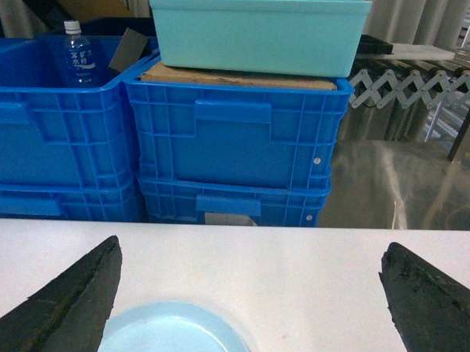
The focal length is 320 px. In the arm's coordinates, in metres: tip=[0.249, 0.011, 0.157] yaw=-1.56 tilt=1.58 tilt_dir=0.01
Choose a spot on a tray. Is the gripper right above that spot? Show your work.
Tray: at (172, 333)
Going straight down, the gripper lands: below the image
Error right in the image ≈ -0.067 m
Error up in the image ≈ 0.133 m
Image right, in the arm's axes = (cos(yaw), sin(yaw)) = (cos(-1.56), sin(-1.56)) = (0.011, -1.000)
Image up, in the arm's axes = (-sin(yaw), cos(yaw)) = (1.000, 0.011)
Move = error right × image right + error up × image up = -0.067 × (0.011, -1.000) + 0.133 × (1.000, 0.011) = (0.132, 0.068) m
Goal = tip + move = (0.249, 0.011) + (0.132, 0.068) = (0.381, 0.079) m
Length of the move = √(0.132² + 0.068²) = 0.148 m
Lined up (within 0.02 m)? 0.148 ≥ 0.02, so no
